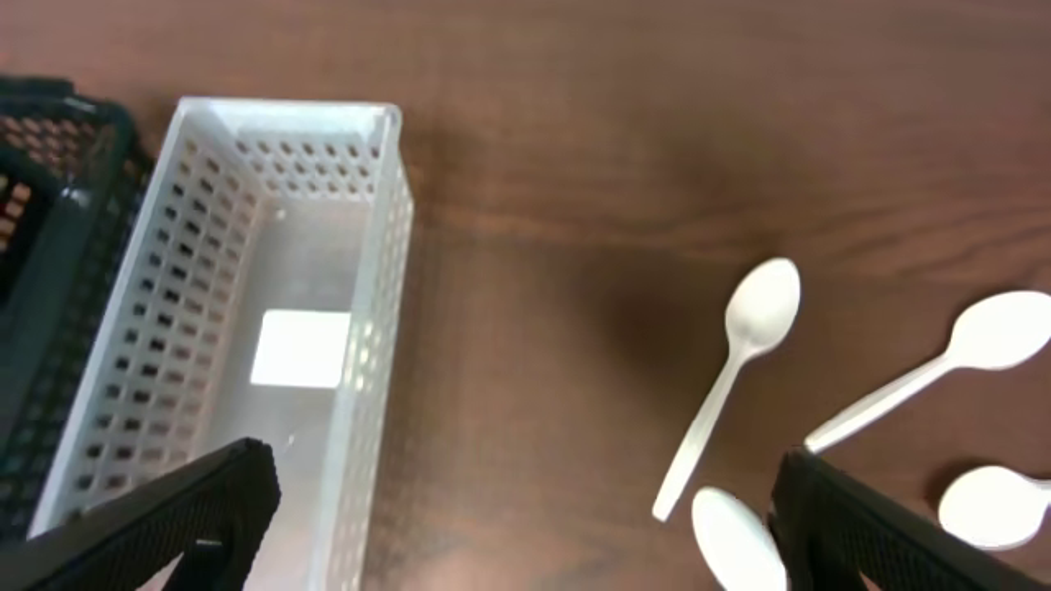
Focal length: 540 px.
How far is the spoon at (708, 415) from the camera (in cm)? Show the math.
Real size ≈ 16.9 cm
Opposite edges: (658, 517), (786, 260)
Size in pixels = sqrt((786 - 658)^2 + (517 - 260)^2) = 287 px
Depth = focal length * real size / size in pixels = 540 * 16.9 / 287 = 31.8 cm
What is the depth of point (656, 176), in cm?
36.3
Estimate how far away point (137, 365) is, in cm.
26.2
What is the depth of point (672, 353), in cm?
32.3
